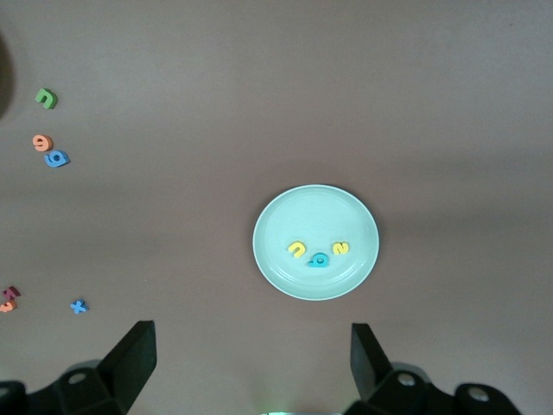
Q: how far apart the spot at (110,296) and the green plate @ (276,259)
Tell me briefly.
A: Estimated: 32.8cm.
Q: Compute the depth of the spot at (438,244) in camera coordinates. Tell me briefly.
A: 53.7cm or so.
Q: Depth reading at the green plate @ (276,259)? Tell me briefly.
A: Roughly 56.2cm from the viewpoint.
Q: Could you estimate how much farther the spot at (411,223) is from the camera than the spot at (488,391)? Answer in a sentence.
A: The spot at (411,223) is 43.5cm farther back.
Q: Can you tell how far the spot at (110,296) is from the camera? Tell me briefly.
A: Depth: 62.2cm.
Q: Report the depth value at the spot at (505,381). Tell me briefly.
A: 60.6cm or so.
Q: From this vantage point, how far off is the spot at (107,290)? Answer in a sentence.
A: The spot at (107,290) sits about 61.9cm away.
Q: The spot at (206,325) is how far from the camera? Tell me briefly.
A: Somewhere near 62.3cm.
